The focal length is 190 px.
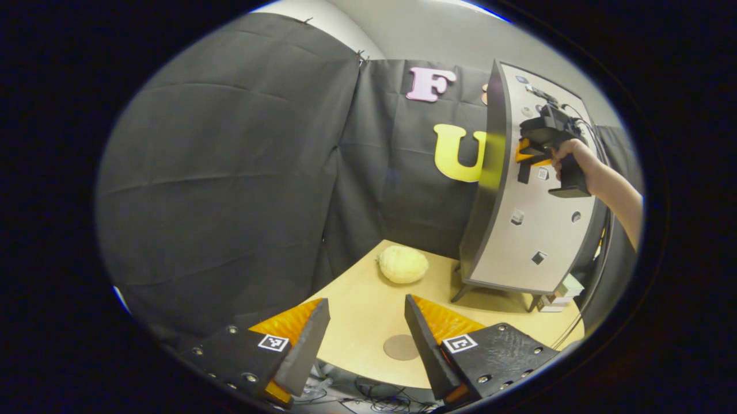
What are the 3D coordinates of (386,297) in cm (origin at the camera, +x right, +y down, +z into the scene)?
(6.3, 33.6, 55.5)

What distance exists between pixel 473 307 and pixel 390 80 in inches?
55.06

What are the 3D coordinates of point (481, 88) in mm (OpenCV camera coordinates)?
(685, -832, 704)

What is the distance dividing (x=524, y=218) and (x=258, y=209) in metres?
0.94

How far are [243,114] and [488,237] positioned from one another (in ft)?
3.10

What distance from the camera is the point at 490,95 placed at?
47.0 cm

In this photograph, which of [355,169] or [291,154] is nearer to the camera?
[291,154]

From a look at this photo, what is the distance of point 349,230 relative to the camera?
1.08 m

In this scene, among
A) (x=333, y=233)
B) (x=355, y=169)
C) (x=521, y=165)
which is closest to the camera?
(x=521, y=165)

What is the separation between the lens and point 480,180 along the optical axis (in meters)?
0.66

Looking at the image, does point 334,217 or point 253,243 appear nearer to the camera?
point 253,243

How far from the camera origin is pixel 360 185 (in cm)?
101.5

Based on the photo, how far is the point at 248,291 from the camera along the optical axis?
686 millimetres

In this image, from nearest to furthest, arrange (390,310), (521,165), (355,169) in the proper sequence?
1. (521,165)
2. (390,310)
3. (355,169)

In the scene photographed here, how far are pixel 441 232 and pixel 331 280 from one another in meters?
0.84

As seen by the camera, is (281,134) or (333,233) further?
(333,233)

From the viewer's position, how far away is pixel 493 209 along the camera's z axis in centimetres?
41.0

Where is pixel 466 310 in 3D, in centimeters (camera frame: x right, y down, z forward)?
(34.4, 39.7, 47.8)

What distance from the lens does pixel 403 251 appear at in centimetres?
65.8

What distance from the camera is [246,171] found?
1.929ft

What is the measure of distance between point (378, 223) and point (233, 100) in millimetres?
997

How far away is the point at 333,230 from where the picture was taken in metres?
1.13

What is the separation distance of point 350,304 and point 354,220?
2.017ft
